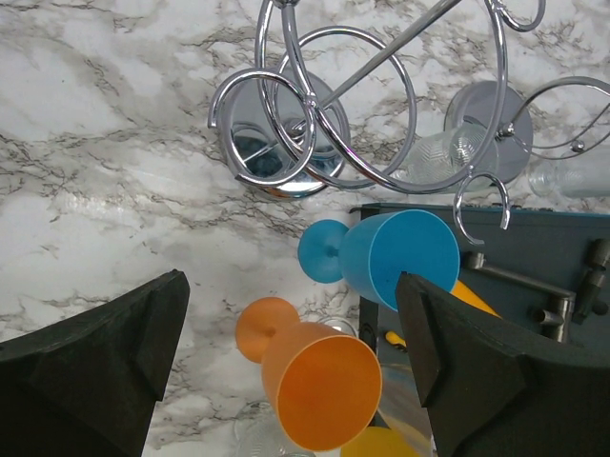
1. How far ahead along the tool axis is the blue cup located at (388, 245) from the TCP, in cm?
about 14 cm
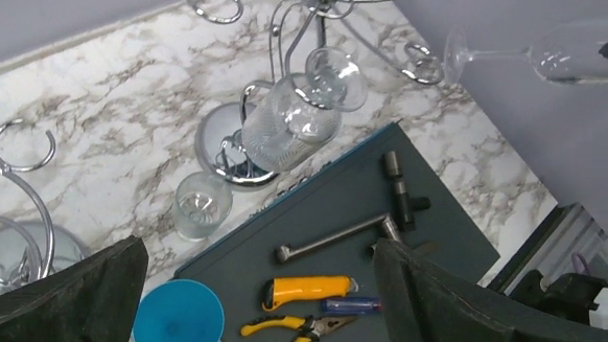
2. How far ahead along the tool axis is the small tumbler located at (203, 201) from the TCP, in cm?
about 24 cm
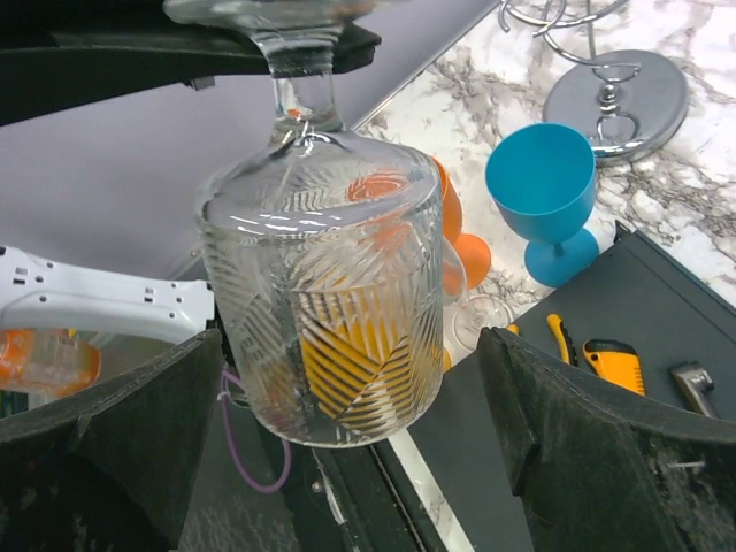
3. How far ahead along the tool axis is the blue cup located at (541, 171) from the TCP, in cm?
about 25 cm
